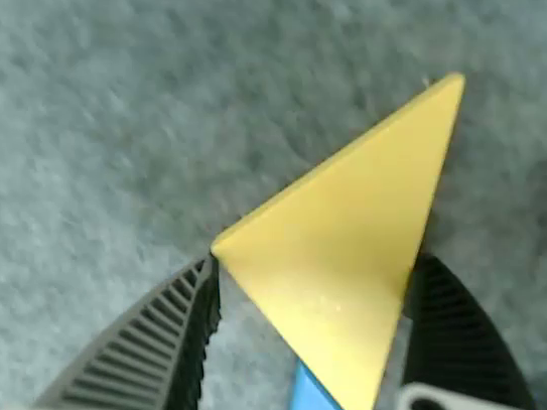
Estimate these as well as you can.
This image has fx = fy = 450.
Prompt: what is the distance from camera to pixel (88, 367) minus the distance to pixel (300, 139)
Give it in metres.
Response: -0.040

